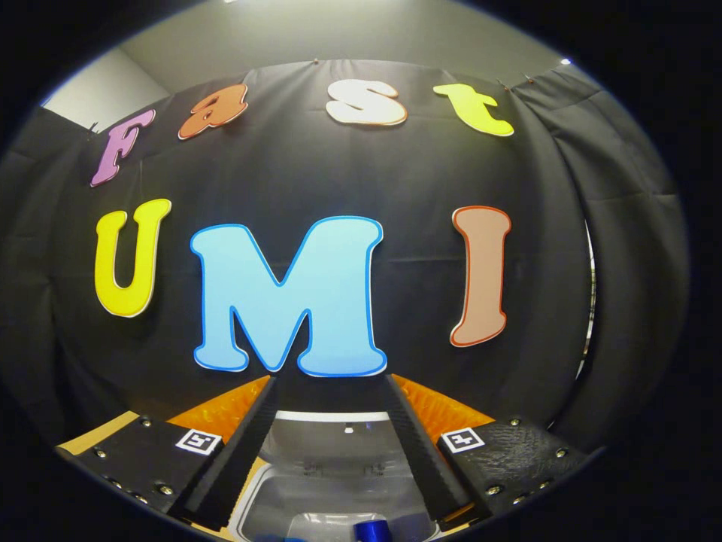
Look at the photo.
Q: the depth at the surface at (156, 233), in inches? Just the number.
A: 13.8
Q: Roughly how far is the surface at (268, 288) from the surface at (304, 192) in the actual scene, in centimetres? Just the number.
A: 19.3
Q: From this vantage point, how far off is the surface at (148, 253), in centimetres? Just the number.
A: 34.5
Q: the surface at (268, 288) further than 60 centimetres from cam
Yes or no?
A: no
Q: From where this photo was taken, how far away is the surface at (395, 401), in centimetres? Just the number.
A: 12.0
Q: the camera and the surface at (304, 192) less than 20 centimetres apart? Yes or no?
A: no
